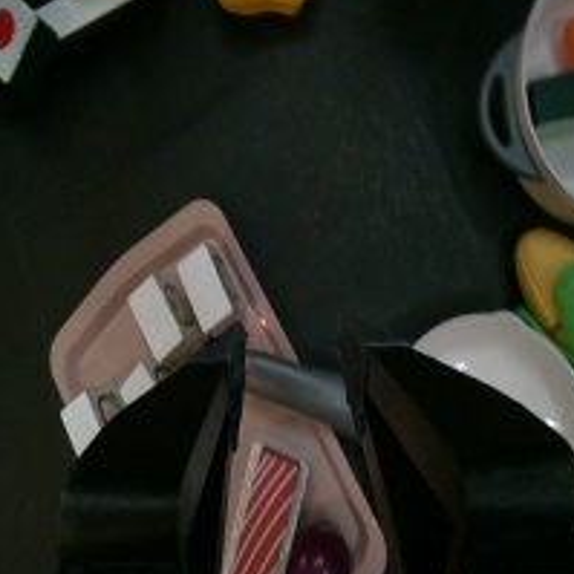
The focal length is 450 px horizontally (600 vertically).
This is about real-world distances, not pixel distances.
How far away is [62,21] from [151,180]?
9.3cm

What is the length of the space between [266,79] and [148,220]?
0.109 meters

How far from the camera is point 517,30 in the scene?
0.286 m

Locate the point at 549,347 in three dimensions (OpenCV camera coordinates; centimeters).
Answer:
(14.2, 2.5, 24.9)

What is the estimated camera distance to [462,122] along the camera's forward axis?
0.288 metres

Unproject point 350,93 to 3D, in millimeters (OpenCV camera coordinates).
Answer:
(41, -95, 297)

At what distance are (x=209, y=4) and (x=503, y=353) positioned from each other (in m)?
0.256

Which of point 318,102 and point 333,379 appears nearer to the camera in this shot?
point 333,379

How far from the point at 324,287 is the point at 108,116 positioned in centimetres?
18.0

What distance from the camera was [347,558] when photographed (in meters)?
0.274

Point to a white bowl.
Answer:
(520,393)

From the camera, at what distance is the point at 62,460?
317mm

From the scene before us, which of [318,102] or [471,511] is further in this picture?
[318,102]

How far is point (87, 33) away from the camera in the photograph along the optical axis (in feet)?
0.981

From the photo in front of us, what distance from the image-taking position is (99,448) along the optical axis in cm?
7.9

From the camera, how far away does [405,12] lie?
294 millimetres

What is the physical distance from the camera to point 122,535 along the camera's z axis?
0.233 ft
